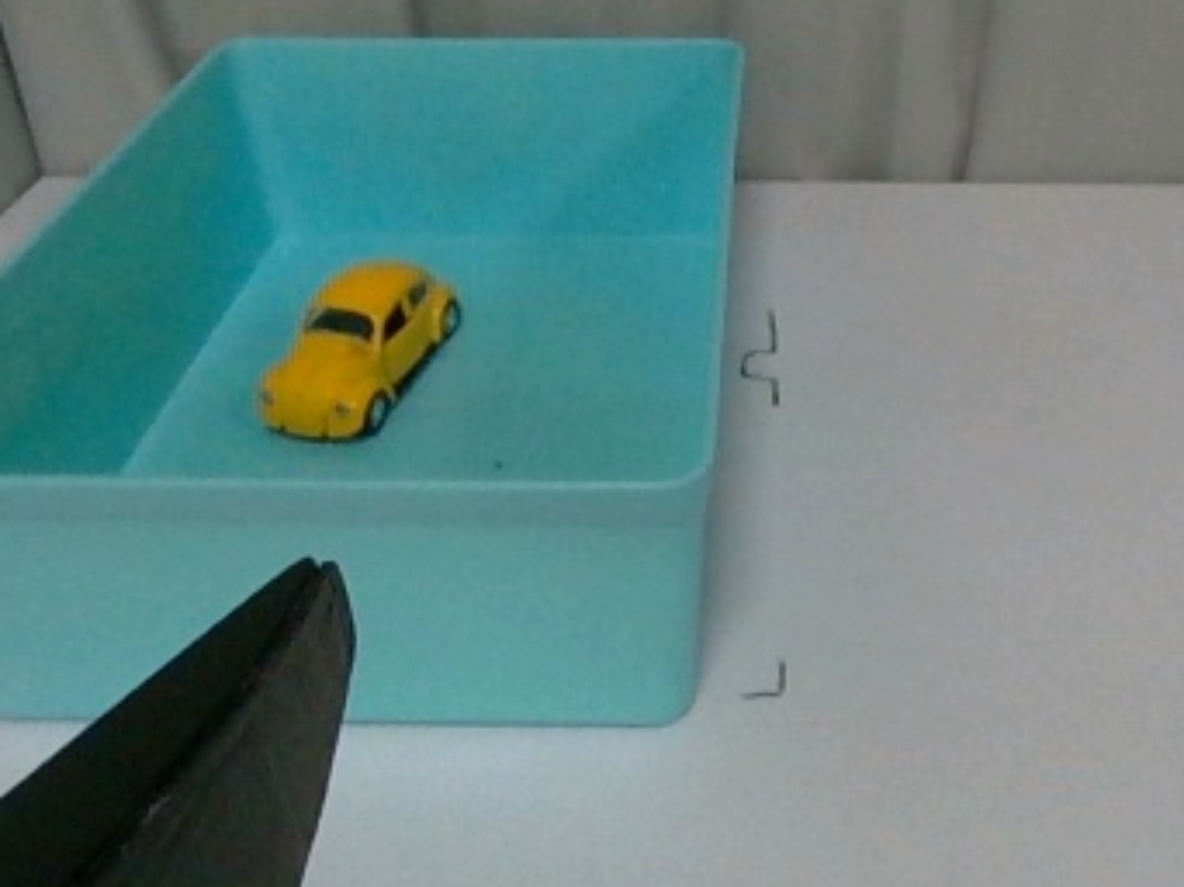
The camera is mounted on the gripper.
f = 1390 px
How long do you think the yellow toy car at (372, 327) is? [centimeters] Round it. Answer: The estimated length of the yellow toy car at (372, 327) is 8 cm.
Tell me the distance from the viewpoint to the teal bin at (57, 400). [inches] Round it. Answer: The teal bin at (57, 400) lies at roughly 19 in from the camera.
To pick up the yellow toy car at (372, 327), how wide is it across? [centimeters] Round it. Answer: A gripper closing on the yellow toy car at (372, 327) needs an opening of about 5 cm.
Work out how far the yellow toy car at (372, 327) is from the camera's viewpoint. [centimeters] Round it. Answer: The range from the camera to the yellow toy car at (372, 327) is 51 cm.
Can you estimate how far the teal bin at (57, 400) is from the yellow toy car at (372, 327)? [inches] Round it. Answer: The yellow toy car at (372, 327) and the teal bin at (57, 400) are 4 in apart.
